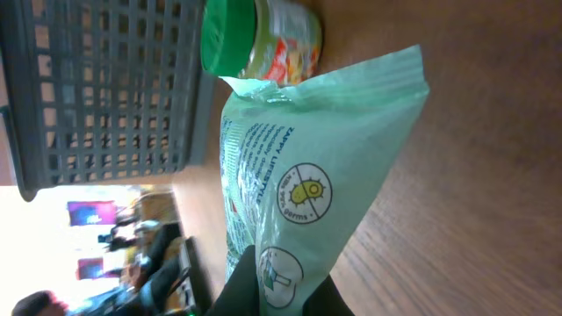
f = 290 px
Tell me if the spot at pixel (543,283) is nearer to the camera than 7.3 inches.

yes

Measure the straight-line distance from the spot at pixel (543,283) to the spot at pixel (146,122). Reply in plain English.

The segment joining the spot at pixel (543,283) and the spot at pixel (146,122) has a length of 19.6 inches.

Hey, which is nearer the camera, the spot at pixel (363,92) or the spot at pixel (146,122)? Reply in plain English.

Comparing the spot at pixel (363,92) with the spot at pixel (146,122), the nearer to the camera is the spot at pixel (363,92).

